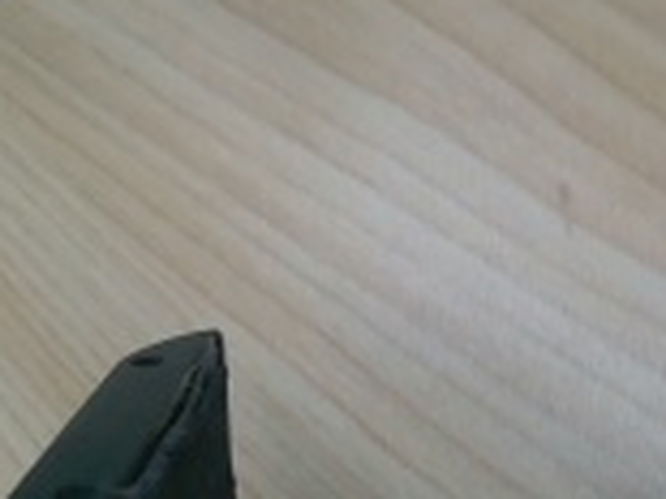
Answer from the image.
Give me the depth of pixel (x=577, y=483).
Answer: About 5 in.
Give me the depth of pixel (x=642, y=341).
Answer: About 5 in.
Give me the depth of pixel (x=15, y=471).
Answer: About 5 in.
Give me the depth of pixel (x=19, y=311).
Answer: About 5 in.
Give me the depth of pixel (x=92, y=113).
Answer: About 6 in.
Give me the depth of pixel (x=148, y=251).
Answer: About 6 in.
